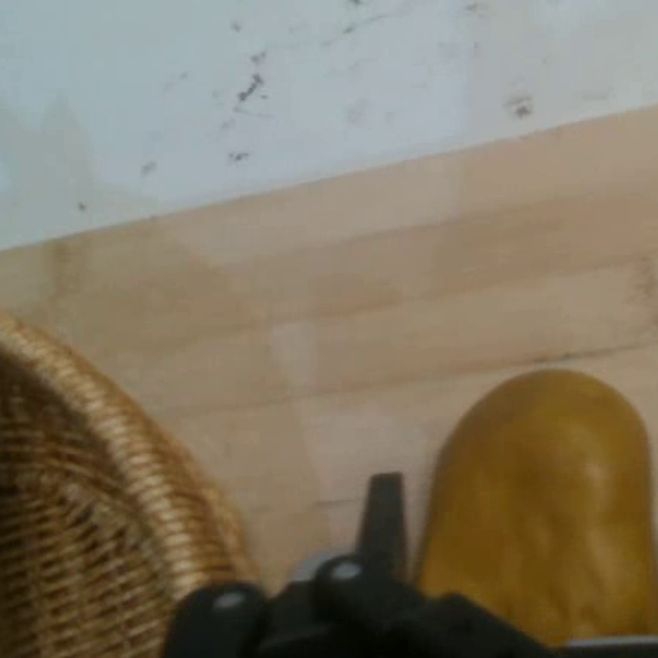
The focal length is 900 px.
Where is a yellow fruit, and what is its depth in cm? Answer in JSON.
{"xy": [540, 531], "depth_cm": 19.4}
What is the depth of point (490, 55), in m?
0.296
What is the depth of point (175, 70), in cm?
33.6
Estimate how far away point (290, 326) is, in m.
0.281
